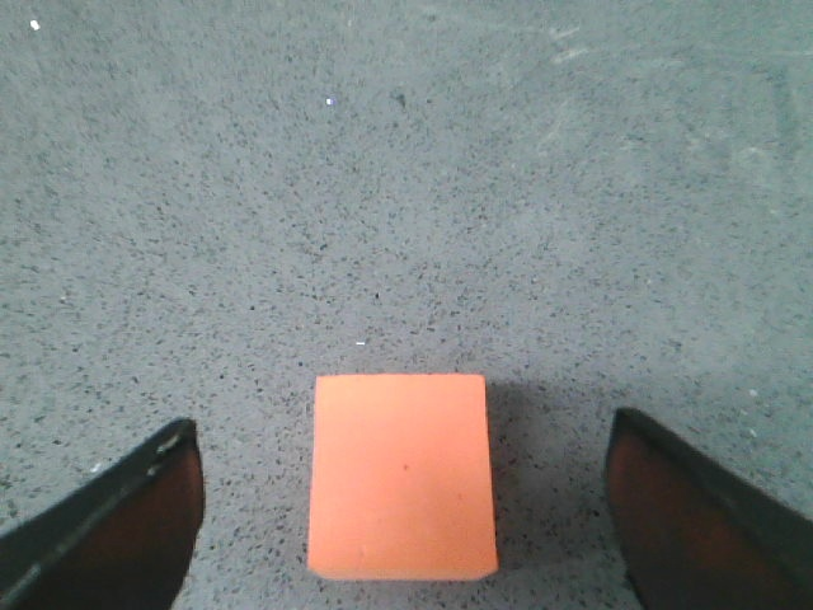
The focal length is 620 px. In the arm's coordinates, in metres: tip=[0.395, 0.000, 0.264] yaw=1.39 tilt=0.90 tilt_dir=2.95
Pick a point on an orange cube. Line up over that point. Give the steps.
Orange cube: pixel (402, 502)
Spot straight below the gripper: (415, 544)
Error right in the picture ≈ -0.003 m
Error up in the picture ≈ 0.013 m
Picture right, in the arm's axes = (cos(yaw), sin(yaw)) = (cos(1.39), sin(1.39)) = (0.180, 0.984)
Picture up, in the arm's axes = (-sin(yaw), cos(yaw)) = (-0.984, 0.180)
Move = error right × picture right + error up × picture up = -0.003 × (0.180, 0.984) + 0.013 × (-0.984, 0.180) = (-0.013, -0.001) m
Target = tip + move = (0.395, 0.000) + (-0.013, -0.001) = (0.382, -0.001) m
Length of the move = √((-0.013)² + (-0.001)²) = 0.013 m
Lined up already (within 0.02 m)? 0.013 < 0.02, so yes
